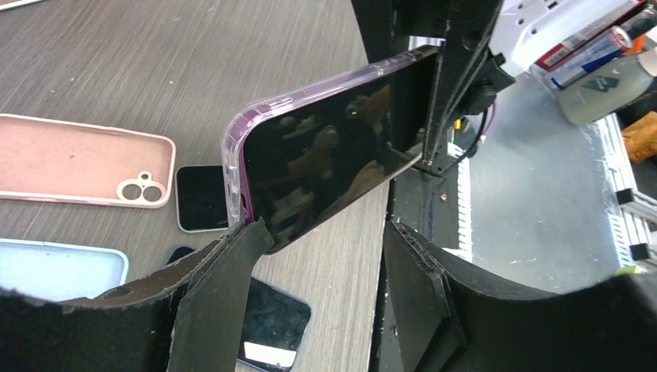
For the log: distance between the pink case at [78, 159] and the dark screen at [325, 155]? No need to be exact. 27cm
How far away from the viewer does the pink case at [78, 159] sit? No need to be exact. 31cm
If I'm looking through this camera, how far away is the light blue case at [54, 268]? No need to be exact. 27cm
